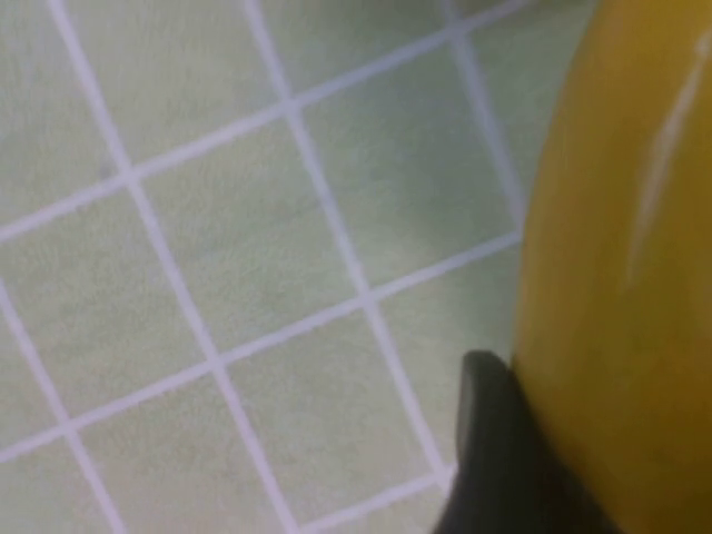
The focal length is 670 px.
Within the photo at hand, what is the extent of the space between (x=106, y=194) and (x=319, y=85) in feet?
0.198

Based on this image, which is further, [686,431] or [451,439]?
[451,439]

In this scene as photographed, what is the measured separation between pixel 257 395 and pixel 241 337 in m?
0.016

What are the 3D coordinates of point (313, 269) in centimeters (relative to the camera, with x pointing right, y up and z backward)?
(-1.0, 0.3, -17.2)

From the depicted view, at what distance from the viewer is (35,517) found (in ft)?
0.611

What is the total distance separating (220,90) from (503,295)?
8.6 centimetres

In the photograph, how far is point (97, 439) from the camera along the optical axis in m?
0.182

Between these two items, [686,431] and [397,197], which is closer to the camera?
[686,431]

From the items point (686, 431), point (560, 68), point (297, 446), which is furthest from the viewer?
point (297, 446)

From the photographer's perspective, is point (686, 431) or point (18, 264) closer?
point (686, 431)

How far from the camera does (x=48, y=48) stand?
165mm

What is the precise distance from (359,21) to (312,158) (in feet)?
0.111

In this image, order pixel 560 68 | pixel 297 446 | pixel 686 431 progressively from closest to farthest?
pixel 686 431
pixel 560 68
pixel 297 446

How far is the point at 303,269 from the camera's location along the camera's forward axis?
0.565ft

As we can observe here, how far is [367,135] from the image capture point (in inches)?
6.51

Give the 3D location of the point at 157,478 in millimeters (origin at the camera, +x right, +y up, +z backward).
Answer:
(-53, -53, -184)

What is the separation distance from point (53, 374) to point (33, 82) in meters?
0.075

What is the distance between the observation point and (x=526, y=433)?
8.8 cm

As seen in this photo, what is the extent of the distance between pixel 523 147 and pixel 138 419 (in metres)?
0.122

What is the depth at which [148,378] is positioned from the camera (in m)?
0.179

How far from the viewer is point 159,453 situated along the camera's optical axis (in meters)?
0.182

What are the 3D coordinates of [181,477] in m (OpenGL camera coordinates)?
(-0.046, -0.053, -0.183)

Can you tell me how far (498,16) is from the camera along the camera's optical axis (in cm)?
15.9
